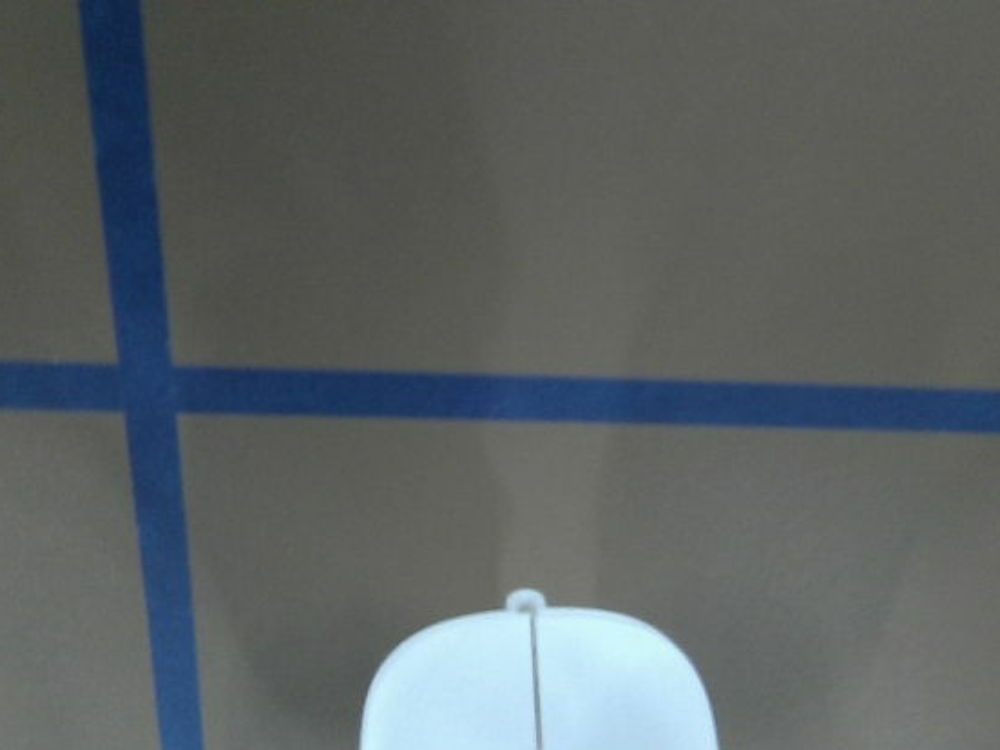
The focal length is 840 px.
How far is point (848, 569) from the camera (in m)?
0.205
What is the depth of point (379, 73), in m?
0.161
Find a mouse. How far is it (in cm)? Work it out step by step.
Pixel: (540, 734)
Edges: (361, 729), (714, 729)
Size in pixels = 714 - 361 = 353 px
Physical size ~ 6.4 cm
Distance from the camera = focal length * physical size / size in pixels = 840 * 6.4 / 353 = 15.2 cm
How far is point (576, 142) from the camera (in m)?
0.169
